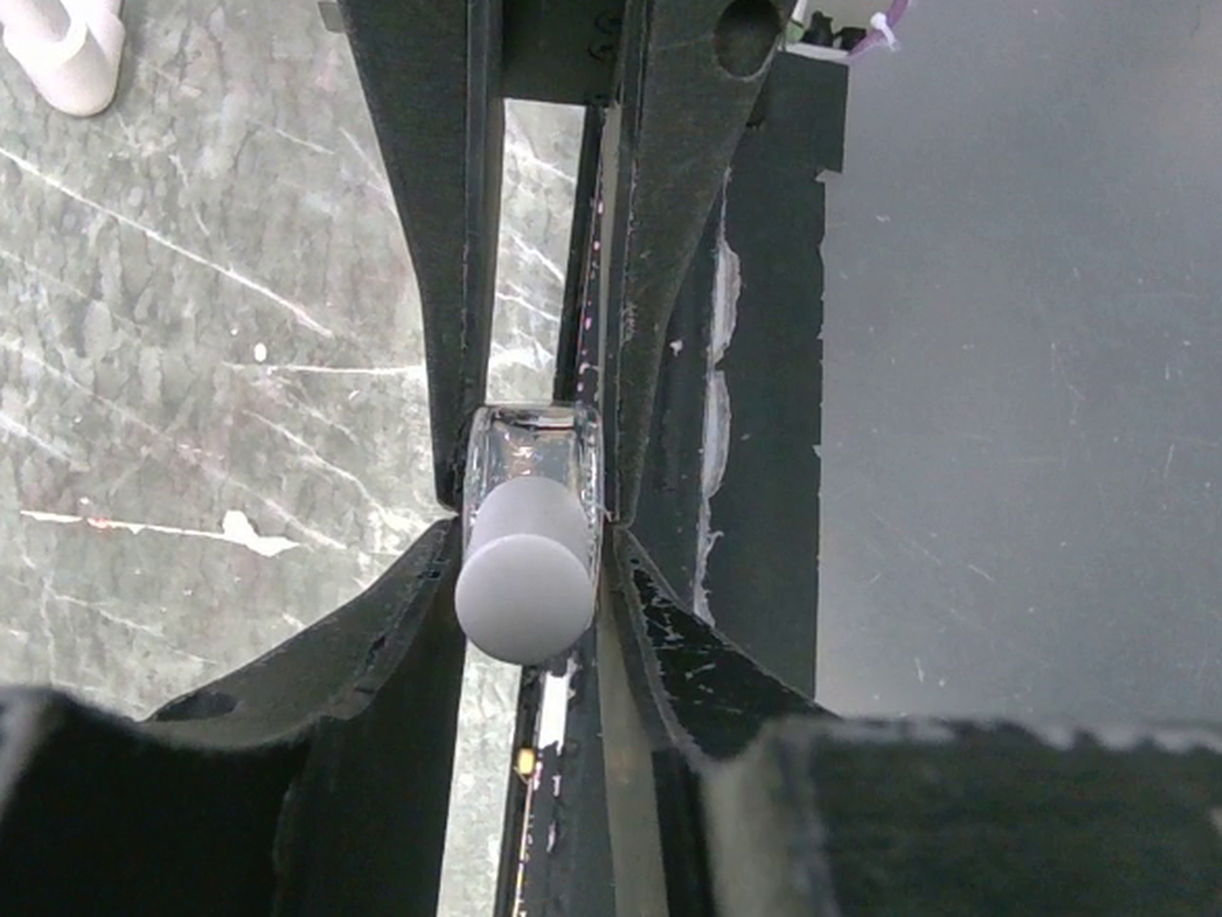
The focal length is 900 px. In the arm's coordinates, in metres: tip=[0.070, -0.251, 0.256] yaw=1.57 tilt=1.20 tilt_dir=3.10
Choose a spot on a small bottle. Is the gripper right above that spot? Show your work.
Small bottle: pixel (522, 591)
Going straight down, the gripper lands at: (536, 545)
Error right in the image ≈ -0.004 m
Error up in the image ≈ -0.014 m
Image right, in the arm's axes = (cos(yaw), sin(yaw)) = (cos(1.57), sin(1.57)) = (0.001, 1.000)
Image up, in the arm's axes = (-sin(yaw), cos(yaw)) = (-1.000, 0.001)
Move = error right × image right + error up × image up = -0.004 × (0.001, 1.000) + (-0.014) × (-1.000, 0.001) = (0.014, -0.004) m
Goal = tip + move = (0.070, -0.251) + (0.014, -0.004) = (0.084, -0.255) m
Length of the move = √(0.014² + (-0.004)²) = 0.015 m
Lined up (within 0.02 m)? 0.015 < 0.02, so yes
